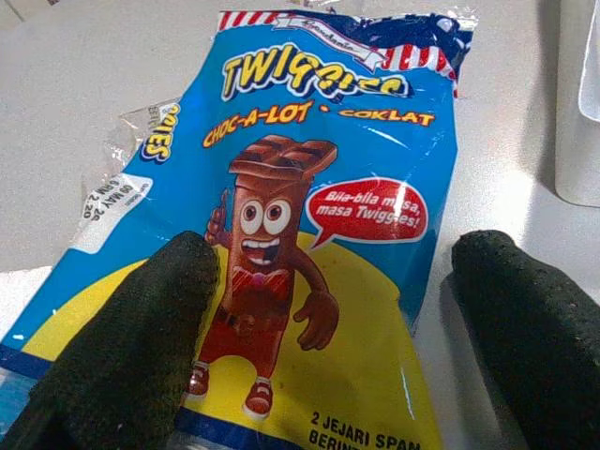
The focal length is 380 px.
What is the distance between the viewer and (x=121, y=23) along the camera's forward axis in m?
0.319

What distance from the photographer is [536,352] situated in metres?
0.068

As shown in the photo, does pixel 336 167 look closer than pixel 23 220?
Yes

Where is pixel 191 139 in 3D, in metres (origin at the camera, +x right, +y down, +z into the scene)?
(-0.037, -0.029, 0.127)

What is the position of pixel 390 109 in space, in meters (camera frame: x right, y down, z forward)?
(0.024, -0.032, 0.105)

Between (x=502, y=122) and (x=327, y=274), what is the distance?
0.306ft

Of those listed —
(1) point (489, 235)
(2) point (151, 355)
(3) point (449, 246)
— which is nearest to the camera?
(2) point (151, 355)

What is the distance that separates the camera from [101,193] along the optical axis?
12.8 cm

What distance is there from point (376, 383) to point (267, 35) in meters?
0.107

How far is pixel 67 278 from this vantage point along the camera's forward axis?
10.5 cm

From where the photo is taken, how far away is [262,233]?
0.098 metres

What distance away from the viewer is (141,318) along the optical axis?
0.222 ft

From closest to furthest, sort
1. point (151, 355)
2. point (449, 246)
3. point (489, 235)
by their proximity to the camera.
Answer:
point (151, 355)
point (489, 235)
point (449, 246)

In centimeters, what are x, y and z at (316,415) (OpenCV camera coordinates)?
(0.3, 4.0, 8.1)

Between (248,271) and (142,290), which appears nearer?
(142,290)

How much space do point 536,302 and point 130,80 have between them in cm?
25.9

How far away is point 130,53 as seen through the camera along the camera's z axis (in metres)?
0.274

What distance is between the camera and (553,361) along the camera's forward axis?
0.065 m

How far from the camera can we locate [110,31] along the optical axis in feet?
1.039

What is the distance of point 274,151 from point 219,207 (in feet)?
0.071

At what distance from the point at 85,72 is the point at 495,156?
284 mm

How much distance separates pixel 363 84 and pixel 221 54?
0.170 feet

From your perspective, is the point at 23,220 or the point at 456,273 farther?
the point at 23,220
